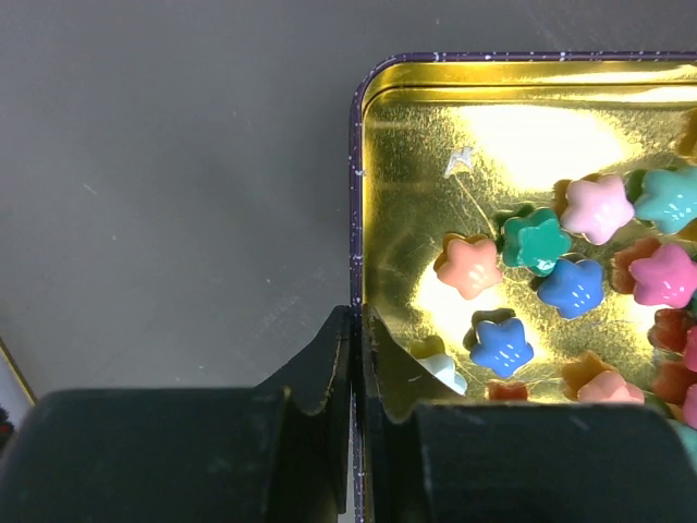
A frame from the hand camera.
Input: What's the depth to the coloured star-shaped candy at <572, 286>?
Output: 166mm
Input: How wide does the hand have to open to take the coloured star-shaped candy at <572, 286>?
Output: 23mm
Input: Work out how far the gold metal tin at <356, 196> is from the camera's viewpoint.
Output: 121mm
